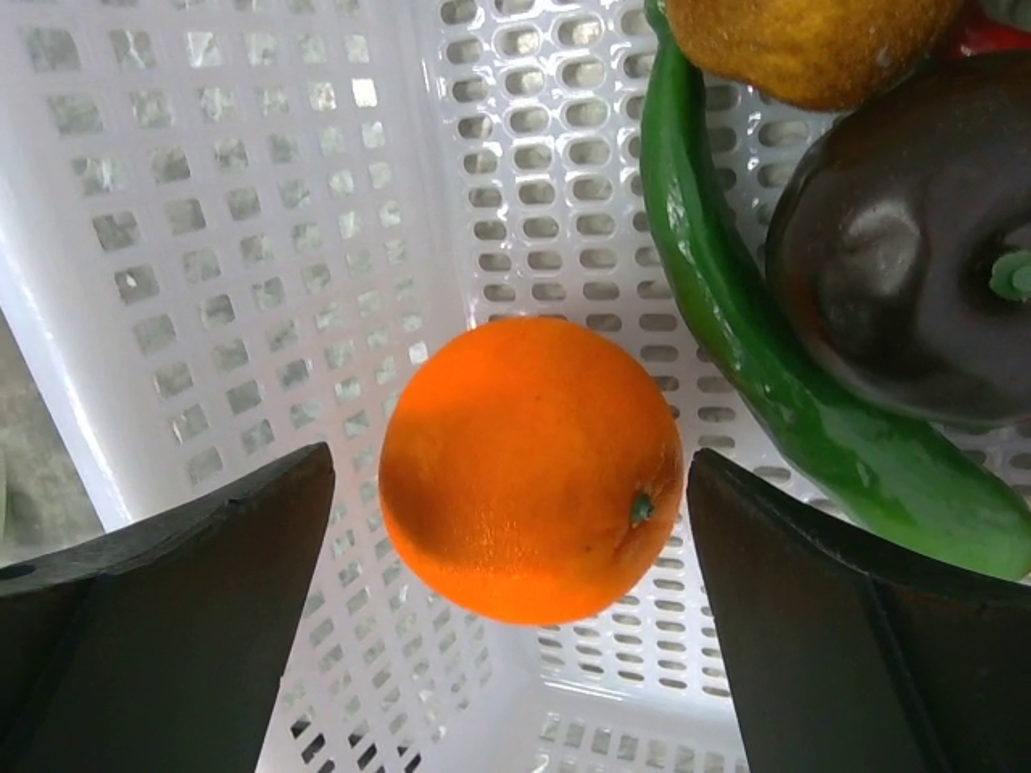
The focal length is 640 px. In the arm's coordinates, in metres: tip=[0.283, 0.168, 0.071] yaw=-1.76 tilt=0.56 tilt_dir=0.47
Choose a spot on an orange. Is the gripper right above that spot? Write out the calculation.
Orange: at (532, 462)
Where the gripper would land: (505, 461)
Offset right in the picture ~ 0.010 m
Offset up in the picture ~ 0.008 m
Picture right, in the arm's axes = (cos(yaw), sin(yaw)) = (cos(-1.76), sin(-1.76)) = (-0.188, -0.982)
Picture up, in the arm's axes = (-sin(yaw), cos(yaw)) = (0.982, -0.188)
Move = offset right * picture right + offset up * picture up = 0.010 * (-0.188, -0.982) + 0.008 * (0.982, -0.188) = (0.006, -0.011) m
Target = tip + move = (0.283, 0.168) + (0.006, -0.011) = (0.289, 0.157) m
Distance to move = sqrt(0.006**2 + (-0.011)**2) = 0.013 m
Lined up (within 0.02 m)? 0.013 < 0.02, so yes
